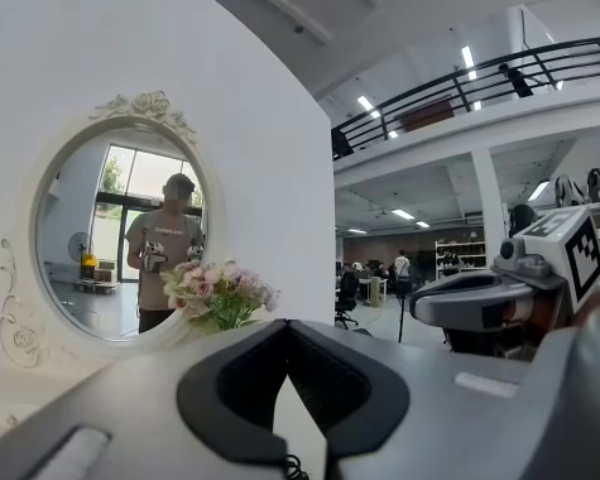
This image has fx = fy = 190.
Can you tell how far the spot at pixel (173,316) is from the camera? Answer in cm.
41.0 cm

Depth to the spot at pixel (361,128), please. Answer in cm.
299.7 cm

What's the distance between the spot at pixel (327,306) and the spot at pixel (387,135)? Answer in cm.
279.8 cm

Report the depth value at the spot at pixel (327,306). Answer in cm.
89.7 cm

